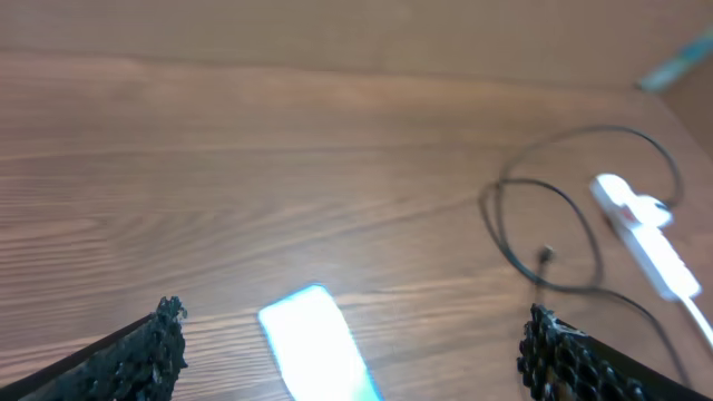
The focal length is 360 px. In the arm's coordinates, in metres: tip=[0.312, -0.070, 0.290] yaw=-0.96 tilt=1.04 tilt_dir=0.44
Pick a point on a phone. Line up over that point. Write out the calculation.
Phone: at (320, 362)
Where the gripper would land: (265, 399)
Gap right in the picture ≈ 0.049 m
Gap up in the picture ≈ 0.034 m
Picture right, in the arm's axes = (cos(yaw), sin(yaw)) = (cos(-0.96), sin(-0.96)) = (0.574, -0.819)
Picture up, in the arm's axes = (-sin(yaw), cos(yaw)) = (0.819, 0.574)
Move = gap right × picture right + gap up × picture up = 0.049 × (0.574, -0.819) + 0.034 × (0.819, 0.574) = (0.056, -0.021) m
New position = tip + move = (0.312, -0.070) + (0.056, -0.021) = (0.368, -0.091) m
Distance to move = √(0.056² + (-0.021)²) = 0.060 m
Lined up before moving (within 0.02 m)? 0.060 ≥ 0.02, so no
